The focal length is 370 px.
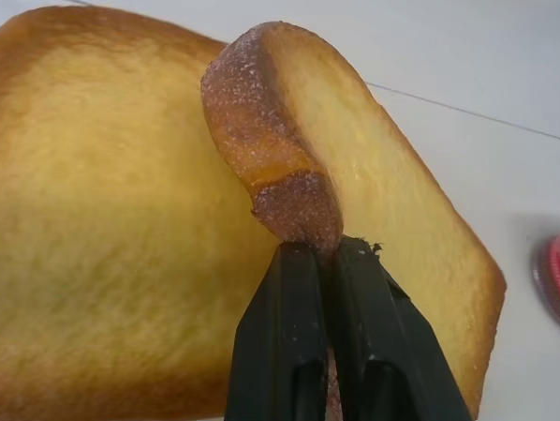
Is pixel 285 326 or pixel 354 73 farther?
pixel 354 73

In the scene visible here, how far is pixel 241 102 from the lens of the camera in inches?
3.47

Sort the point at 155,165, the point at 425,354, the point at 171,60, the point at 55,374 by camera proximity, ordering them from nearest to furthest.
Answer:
1. the point at 425,354
2. the point at 55,374
3. the point at 155,165
4. the point at 171,60

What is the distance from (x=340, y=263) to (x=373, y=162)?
7.0 cm

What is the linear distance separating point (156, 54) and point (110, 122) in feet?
0.120

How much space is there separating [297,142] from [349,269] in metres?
0.031

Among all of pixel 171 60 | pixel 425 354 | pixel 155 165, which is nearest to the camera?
pixel 425 354

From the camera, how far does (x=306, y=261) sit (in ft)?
0.255

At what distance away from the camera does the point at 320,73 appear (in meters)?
0.123

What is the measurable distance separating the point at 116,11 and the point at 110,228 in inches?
3.81

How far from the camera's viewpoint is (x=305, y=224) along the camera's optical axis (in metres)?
0.084

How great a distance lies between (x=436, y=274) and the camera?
0.140m

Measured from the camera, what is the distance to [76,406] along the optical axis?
0.083m

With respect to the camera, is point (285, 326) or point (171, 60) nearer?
point (285, 326)

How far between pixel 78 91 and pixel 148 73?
0.95 inches

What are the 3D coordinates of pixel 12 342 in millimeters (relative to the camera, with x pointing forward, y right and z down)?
(81, -59, 29)

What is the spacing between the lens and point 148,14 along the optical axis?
0.167m

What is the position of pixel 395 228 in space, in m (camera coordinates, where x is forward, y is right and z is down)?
(0.137, 0.043, 0.007)

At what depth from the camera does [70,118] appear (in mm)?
111

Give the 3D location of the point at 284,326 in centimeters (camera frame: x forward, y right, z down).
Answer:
(6.2, 0.1, 1.9)

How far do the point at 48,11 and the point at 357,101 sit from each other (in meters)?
0.115

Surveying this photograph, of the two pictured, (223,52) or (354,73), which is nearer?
(223,52)

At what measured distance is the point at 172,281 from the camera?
0.099 m
